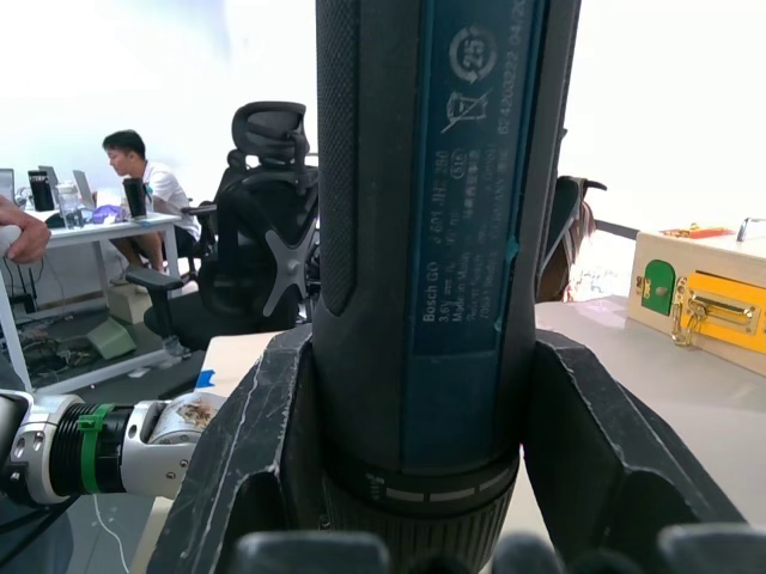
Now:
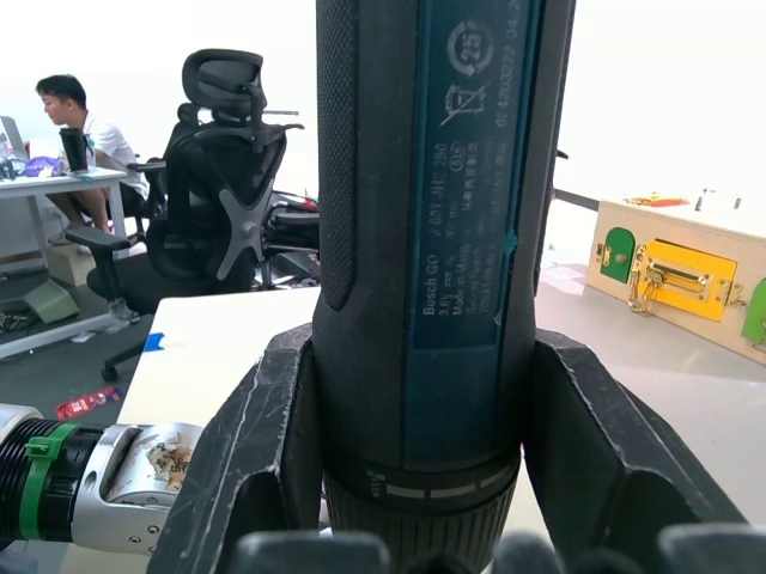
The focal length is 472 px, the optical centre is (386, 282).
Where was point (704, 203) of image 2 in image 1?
[746, 234]
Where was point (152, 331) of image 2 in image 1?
[204, 369]
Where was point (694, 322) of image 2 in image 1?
[743, 355]
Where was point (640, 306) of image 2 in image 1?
[685, 340]
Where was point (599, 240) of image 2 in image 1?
[638, 273]
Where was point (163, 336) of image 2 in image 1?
[213, 373]
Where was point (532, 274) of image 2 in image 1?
on the gripper
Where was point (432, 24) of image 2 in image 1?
on the gripper
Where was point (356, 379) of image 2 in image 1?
on the gripper
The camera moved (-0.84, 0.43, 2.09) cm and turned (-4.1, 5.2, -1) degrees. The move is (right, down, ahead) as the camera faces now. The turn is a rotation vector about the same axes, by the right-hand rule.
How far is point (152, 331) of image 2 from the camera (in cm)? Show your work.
Same point in image 1: (204, 369)
Lens distortion: small
With the camera's turn undone = (204, 369) rotated by (4.1, -5.2, 1) degrees = (154, 334)
Shift in y = 334 - 331 = 3 px, too small to triangulate
Depth by eye ≈ 54.7 cm
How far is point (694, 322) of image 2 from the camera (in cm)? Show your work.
Same point in image 1: (743, 355)
Lens distortion: small
With the camera's turn undone = (743, 355) rotated by (4.1, -5.2, 1) degrees = (676, 323)
Shift in x = 676 - 694 = -18 px
Pixels from centre = 676 - 386 = 290 px
Depth = (focal length · move right - pixels from centre · move ahead) / shift = (472 · (-0.84) - 290 · 2.09) / (-18) = (-396.48 - 606.1) / (-18) = -1002.58 / (-18) = 55.7 cm
